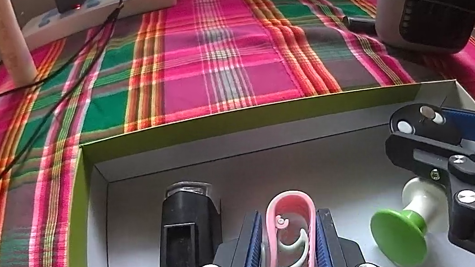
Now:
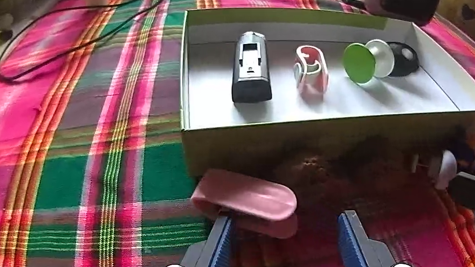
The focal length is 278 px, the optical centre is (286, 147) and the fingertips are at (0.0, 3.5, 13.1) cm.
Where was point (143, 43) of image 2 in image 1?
[57, 175]
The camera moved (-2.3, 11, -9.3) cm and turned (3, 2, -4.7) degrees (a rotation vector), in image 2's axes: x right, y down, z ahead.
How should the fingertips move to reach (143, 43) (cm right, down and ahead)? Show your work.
Same point in image 1: (57, 175)
Lens distortion: too large to triangulate
Depth by eye ≈ 22.2 cm
Right of the camera ≈ -13.4 cm
Down from the camera ≈ -9.7 cm
Offset = (right, down, depth) - fingertips = (-13.4, -9.7, 22.2) - (0.0, 3.5, 13.1) = (-13.4, -13.2, 9.1) cm
Between the fingers? no
